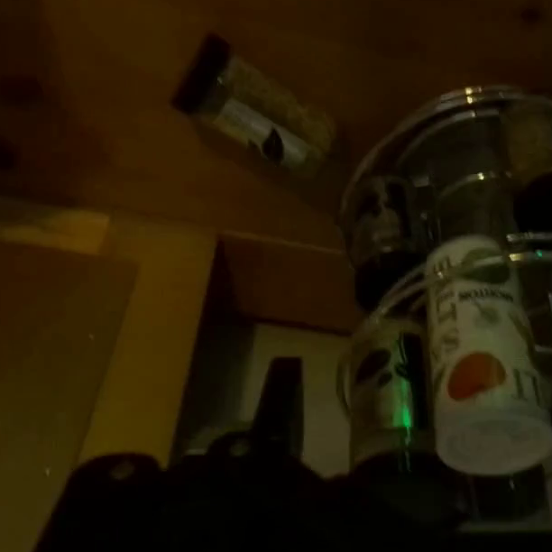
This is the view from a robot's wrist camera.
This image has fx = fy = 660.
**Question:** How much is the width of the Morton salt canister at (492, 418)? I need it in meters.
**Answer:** Roughly 0.037 meters.

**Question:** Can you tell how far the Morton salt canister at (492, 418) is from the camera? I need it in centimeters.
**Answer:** I'd say 22.1 centimeters.

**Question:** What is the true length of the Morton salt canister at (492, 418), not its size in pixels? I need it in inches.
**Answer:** Around 3.1 inches long.

